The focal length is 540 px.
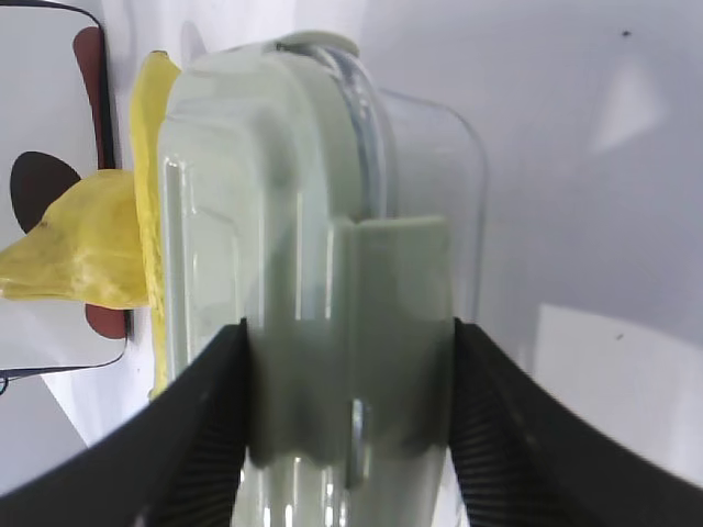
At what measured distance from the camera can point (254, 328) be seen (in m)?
0.111

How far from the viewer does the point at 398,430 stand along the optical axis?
103mm

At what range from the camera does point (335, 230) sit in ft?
0.316

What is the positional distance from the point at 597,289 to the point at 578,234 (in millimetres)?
14

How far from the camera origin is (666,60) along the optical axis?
110mm

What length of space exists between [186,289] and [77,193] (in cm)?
15.4

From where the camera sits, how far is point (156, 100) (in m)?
0.243

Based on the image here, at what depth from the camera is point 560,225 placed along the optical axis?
0.132 meters

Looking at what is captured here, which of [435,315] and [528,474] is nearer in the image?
[528,474]

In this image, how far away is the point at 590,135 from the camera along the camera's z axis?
0.406 feet

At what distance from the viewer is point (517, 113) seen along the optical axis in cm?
13.7

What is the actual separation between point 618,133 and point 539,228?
0.029m

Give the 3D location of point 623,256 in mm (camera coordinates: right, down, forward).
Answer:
(60, 3, 122)

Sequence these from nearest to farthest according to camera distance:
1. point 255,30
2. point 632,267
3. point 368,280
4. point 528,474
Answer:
point 528,474 → point 368,280 → point 632,267 → point 255,30

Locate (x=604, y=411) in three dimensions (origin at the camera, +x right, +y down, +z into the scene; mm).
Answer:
(60, 40, 130)

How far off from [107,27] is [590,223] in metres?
0.345

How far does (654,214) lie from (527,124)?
1.46 inches

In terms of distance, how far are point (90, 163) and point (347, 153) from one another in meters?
0.306

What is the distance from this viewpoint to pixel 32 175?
1.074ft

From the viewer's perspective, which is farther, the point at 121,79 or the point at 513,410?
the point at 121,79

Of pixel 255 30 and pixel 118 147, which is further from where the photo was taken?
pixel 118 147

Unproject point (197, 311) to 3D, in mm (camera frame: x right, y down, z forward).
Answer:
(-42, 18, 146)

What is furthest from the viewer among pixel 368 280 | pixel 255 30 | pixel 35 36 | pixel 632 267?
pixel 35 36
